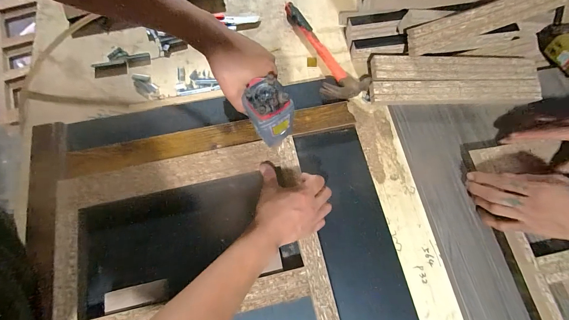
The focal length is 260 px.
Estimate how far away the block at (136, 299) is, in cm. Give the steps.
Edges: (103, 304), (168, 289)
Real size ≈ 9.3 cm
Size in the image = √((168 - 103)² + (304 - 289)²) = 67 px
Depth = focal length · real size / size in the image = 260 · 9.3 / 67 = 36.1 cm
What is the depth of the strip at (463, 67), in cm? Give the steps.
Edges: (369, 67), (536, 67)
Real size ≈ 30.9 cm
Size in the image = 536 - 369 = 167 px
Depth = focal length · real size / size in the image = 260 · 30.9 / 167 = 48.1 cm
